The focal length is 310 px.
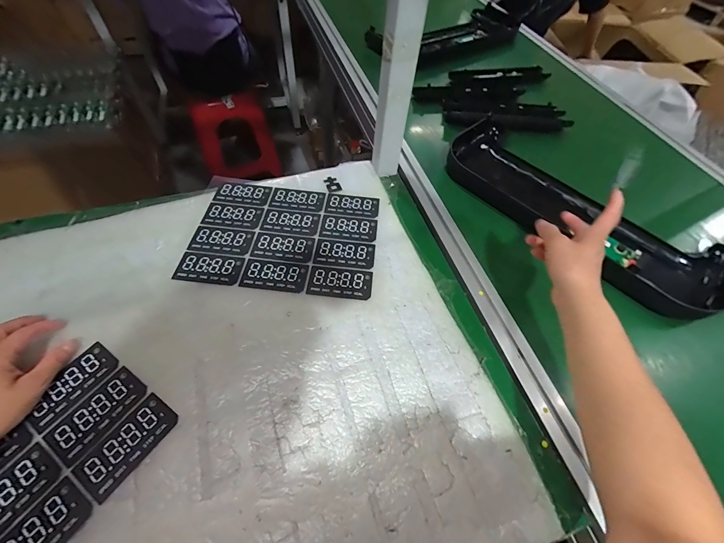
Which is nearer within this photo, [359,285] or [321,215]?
[359,285]

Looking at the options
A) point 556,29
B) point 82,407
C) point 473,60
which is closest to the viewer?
point 82,407

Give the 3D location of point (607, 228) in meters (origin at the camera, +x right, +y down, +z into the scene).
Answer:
(0.285, -0.050, 0.356)

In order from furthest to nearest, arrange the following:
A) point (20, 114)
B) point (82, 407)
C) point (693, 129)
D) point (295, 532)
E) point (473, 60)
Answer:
point (693, 129), point (20, 114), point (473, 60), point (82, 407), point (295, 532)

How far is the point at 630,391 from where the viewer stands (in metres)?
0.25

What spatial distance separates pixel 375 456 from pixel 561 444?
0.22 m

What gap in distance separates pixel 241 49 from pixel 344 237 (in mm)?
1232

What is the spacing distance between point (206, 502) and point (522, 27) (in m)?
1.36

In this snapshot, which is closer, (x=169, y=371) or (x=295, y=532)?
(x=295, y=532)

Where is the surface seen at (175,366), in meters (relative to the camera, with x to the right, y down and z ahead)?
(-0.224, 0.114, 0.368)

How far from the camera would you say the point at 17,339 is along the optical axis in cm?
33.8

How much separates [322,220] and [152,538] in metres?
0.42

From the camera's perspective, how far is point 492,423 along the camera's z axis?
1.169 ft

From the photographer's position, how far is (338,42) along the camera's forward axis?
3.136ft

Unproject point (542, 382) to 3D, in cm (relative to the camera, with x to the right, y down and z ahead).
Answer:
(23.3, 14.3, 39.6)

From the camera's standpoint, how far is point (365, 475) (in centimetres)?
32.3

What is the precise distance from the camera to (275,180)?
0.57 meters

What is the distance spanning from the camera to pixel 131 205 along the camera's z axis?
0.51 m

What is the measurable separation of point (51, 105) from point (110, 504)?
1.32 m

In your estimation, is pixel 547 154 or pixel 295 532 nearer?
pixel 295 532

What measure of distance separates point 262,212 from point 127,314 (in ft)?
0.78

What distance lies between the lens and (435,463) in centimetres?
33.2

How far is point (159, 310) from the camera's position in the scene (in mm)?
409
